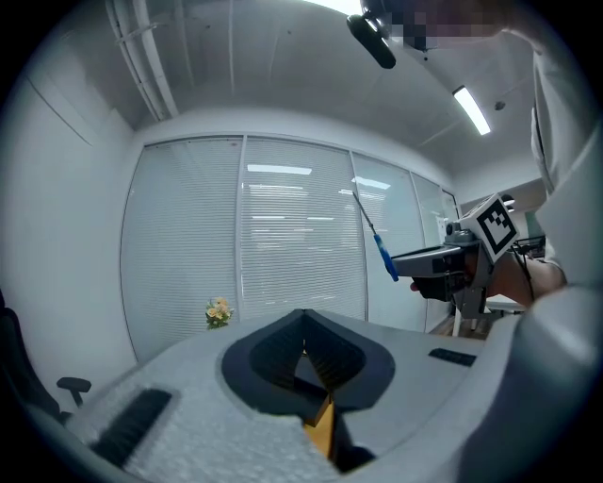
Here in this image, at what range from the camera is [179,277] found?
0.824 metres

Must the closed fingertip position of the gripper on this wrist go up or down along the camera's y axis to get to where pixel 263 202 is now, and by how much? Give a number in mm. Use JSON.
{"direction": "up", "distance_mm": 347}

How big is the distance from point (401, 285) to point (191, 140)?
255.8 cm

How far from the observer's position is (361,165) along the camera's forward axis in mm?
1380

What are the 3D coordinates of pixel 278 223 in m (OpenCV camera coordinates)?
(-0.177, -0.131, 1.070)

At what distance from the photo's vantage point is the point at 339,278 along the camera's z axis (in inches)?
45.00

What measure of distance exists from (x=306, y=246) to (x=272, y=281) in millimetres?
369

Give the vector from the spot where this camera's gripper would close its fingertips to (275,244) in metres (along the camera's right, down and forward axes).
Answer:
(-0.201, -0.020, 0.934)

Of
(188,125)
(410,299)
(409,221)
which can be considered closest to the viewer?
(188,125)

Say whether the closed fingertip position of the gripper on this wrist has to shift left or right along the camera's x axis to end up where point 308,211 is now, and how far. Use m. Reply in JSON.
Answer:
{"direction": "right", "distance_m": 0.049}

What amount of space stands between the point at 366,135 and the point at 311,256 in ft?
5.557

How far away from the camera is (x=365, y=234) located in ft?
4.140

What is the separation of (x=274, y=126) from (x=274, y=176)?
585mm

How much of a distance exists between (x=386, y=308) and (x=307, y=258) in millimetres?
997

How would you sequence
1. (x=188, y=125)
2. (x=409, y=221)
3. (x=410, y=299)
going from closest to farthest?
(x=188, y=125) < (x=410, y=299) < (x=409, y=221)

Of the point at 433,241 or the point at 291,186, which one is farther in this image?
the point at 433,241

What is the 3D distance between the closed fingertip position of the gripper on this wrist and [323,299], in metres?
1.075

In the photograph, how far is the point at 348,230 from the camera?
1.222 metres

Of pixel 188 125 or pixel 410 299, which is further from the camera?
pixel 410 299

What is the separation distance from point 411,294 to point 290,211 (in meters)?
1.642

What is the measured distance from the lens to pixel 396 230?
139.5cm

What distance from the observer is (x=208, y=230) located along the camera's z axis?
0.928m

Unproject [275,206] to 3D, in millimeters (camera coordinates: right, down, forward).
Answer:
(-202, -267, 1081)

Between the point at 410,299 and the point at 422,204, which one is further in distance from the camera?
the point at 422,204

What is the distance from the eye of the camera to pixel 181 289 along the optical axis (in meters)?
0.816

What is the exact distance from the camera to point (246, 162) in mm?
1060

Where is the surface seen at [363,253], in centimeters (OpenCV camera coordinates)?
(56.4, 11.9, 123.8)
